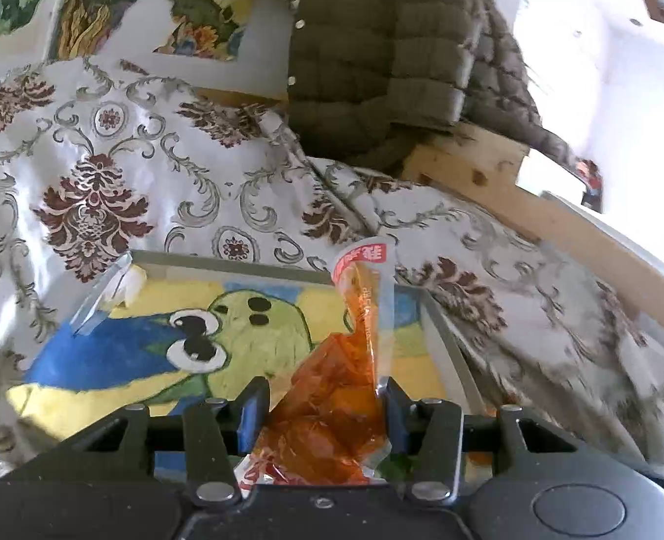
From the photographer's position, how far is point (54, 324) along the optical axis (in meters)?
0.28

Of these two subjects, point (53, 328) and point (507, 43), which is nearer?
point (53, 328)

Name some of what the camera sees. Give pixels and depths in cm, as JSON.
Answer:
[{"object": "painted bird canvas", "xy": [133, 352], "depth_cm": 28.4}, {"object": "orange snack packet", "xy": [339, 401], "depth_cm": 12.6}, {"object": "damask-patterned cloth", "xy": [89, 165], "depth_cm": 40.3}]

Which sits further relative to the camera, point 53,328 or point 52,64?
point 52,64

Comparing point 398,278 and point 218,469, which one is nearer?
point 218,469

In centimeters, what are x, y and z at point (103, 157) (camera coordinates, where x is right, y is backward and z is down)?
(-31.6, -42.4, -16.4)

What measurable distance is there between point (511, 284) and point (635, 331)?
0.18 metres

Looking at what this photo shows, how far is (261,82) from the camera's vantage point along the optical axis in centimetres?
95.9

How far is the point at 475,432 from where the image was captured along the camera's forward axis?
85mm

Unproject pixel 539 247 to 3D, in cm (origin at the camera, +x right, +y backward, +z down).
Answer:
(29.5, -46.3, -3.6)

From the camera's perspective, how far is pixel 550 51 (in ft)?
4.87

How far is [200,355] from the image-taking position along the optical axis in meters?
0.30

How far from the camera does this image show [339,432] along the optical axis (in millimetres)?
119

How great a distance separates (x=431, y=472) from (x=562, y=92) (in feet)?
7.96

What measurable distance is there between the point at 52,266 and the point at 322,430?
1.218ft

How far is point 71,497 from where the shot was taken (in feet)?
0.15

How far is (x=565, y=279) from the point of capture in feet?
1.35

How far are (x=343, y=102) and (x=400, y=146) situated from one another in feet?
0.51
